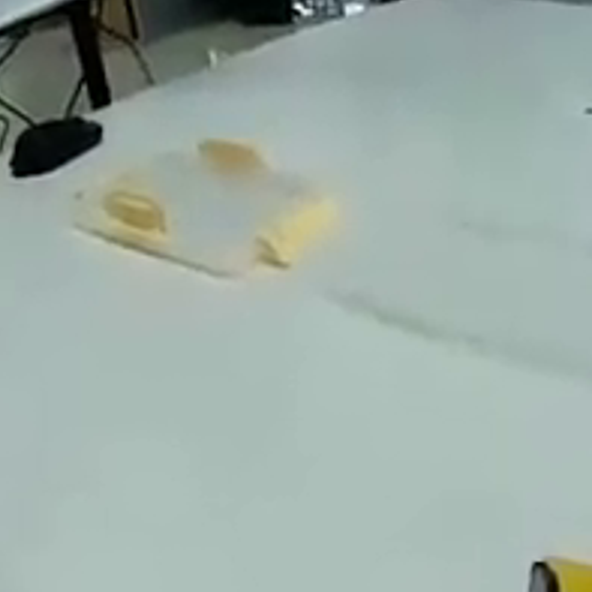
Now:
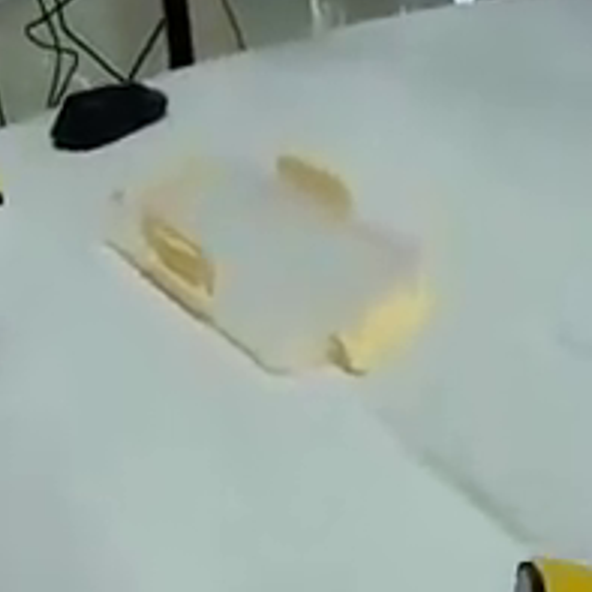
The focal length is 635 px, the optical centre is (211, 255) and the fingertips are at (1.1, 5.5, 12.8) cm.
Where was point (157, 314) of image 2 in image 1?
[121, 261]
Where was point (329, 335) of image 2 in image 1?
[259, 242]
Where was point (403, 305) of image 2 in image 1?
[313, 213]
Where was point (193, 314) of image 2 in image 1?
[151, 254]
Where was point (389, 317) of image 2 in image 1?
[303, 223]
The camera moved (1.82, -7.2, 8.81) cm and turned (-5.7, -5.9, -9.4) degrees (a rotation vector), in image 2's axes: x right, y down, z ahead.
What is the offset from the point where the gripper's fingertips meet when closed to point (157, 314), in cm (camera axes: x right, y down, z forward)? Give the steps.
Same point in image 1: (121, 261)
Lens distortion: small
Without the rotation = (121, 261) rotated by (5.7, 5.9, 9.4) degrees = (192, 189)
Parallax in y = 189 - 314 = -125 px
Pixels from centre = 189 - 255 = -66 px
Depth = (focal length * move down - pixels from centre * move ahead) / parallax = (635 * (-7.2) - (-66) * 8.81) / (-125) = (-4572 - (-581.46)) / (-125) = -3990.54 / (-125) = 31.9 cm
Right of the camera = (x - centre x) * depth / focal length = (157 - 211) * 31.9 / 635 = -2.7 cm
Down from the camera = (y - centre y) * depth / focal length = (314 - 255) * 31.9 / 635 = 3.0 cm
From the fingertips = (right, down, depth) - fingertips = (-2.7, 3.0, 31.9) - (1.1, 5.5, 12.8) = (-3.8, -2.5, 19.1) cm
Would closing now pinch that exact spot? no
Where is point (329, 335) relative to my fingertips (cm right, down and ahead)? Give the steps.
Same point in image 1: (259, 242)
Lens distortion: small
Without the rotation = (259, 242) rotated by (5.7, 5.9, 9.4) degrees = (333, 192)
Parallax in y = 192 - 335 = -143 px
Pixels from centre = 192 - 255 = -63 px
Depth = (focal length * move down - pixels from centre * move ahead) / parallax = (635 * (-7.2) - (-63) * 8.81) / (-143) = (-4572 - (-555.03)) / (-143) = -4016.97 / (-143) = 28.1 cm
Right of the camera = (x - centre x) * depth / focal length = (329 - 211) * 28.1 / 635 = 5.2 cm
Down from the camera = (y - centre y) * depth / focal length = (335 - 255) * 28.1 / 635 = 3.5 cm
From the fingertips = (right, down, depth) - fingertips = (5.2, 3.5, 28.1) - (1.1, 5.5, 12.8) = (4.1, -2.0, 15.3) cm
Would closing now pinch that exact spot? no
